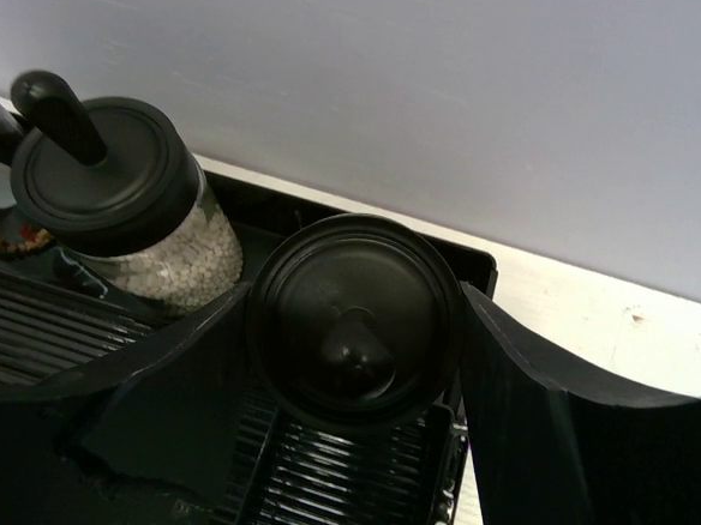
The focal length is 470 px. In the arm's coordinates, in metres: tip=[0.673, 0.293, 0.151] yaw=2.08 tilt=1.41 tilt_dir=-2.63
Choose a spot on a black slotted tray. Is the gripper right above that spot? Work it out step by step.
Black slotted tray: pixel (341, 483)
Spot straight below the gripper: (357, 296)
Gap right in the image ~ -0.006 m
Gap up in the image ~ -0.048 m
Image right, in the arm's axes = (cos(yaw), sin(yaw)) = (cos(2.08), sin(2.08)) = (-0.487, 0.873)
Image up, in the arm's axes = (-sin(yaw), cos(yaw)) = (-0.873, -0.487)
Move = gap right * image right + gap up * image up = -0.006 * (-0.487, 0.873) + (-0.048) * (-0.873, -0.487) = (0.045, 0.018) m
New position = tip + move = (0.673, 0.293) + (0.045, 0.018) = (0.718, 0.311) m
Distance to move = sqrt(0.045**2 + 0.018**2) = 0.048 m
Lined up (within 0.02 m)? 0.048 >= 0.02, so no
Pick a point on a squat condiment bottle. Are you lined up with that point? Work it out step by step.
Squat condiment bottle: pixel (353, 321)
Spot straight below the gripper: (357, 296)
Gap right in the image ~ 0.001 m
Gap up in the image ~ -0.017 m
Image right, in the arm's axes = (cos(yaw), sin(yaw)) = (cos(2.08), sin(2.08)) = (-0.487, 0.873)
Image up, in the arm's axes = (-sin(yaw), cos(yaw)) = (-0.873, -0.487)
Move = gap right * image right + gap up * image up = 0.001 * (-0.487, 0.873) + (-0.017) * (-0.873, -0.487) = (0.014, 0.009) m
New position = tip + move = (0.673, 0.293) + (0.014, 0.009) = (0.687, 0.302) m
Distance to move = sqrt(0.014**2 + 0.009**2) = 0.017 m
Lined up (within 0.02 m)? 0.017 < 0.02, so yes
